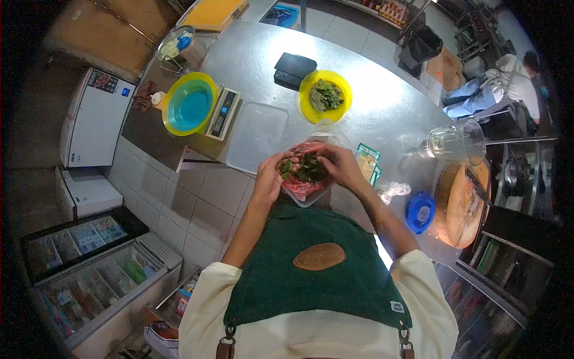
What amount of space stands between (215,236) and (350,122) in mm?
1513

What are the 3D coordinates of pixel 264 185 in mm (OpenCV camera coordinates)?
(-51, 10, 428)

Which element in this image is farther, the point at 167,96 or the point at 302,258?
the point at 167,96

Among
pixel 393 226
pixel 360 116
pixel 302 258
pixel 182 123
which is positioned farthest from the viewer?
pixel 360 116

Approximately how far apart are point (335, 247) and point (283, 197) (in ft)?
1.117

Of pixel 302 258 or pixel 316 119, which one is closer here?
pixel 302 258

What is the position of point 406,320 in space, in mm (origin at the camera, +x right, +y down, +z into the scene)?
(169, 196, 156)

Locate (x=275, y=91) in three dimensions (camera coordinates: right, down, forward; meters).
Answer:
(-0.037, -0.310, 0.582)

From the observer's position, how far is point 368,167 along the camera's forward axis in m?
0.561

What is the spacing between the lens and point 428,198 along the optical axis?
549 millimetres

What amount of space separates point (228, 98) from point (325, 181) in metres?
0.413

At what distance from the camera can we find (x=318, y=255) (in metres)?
0.275

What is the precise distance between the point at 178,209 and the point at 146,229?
58.9 cm

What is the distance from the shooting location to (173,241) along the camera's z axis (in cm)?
159.5

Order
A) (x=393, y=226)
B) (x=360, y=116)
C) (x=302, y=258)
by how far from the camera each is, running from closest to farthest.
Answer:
(x=302, y=258), (x=393, y=226), (x=360, y=116)

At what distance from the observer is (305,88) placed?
0.552 metres

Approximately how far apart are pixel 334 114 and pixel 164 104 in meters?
0.594

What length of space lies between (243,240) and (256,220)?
0.059 metres

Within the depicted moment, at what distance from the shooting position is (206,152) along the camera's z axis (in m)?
0.718

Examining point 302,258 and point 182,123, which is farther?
point 182,123

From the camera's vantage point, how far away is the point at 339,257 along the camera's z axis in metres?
0.261

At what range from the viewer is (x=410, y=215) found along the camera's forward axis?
1.790ft

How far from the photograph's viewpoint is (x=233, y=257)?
41.5 centimetres
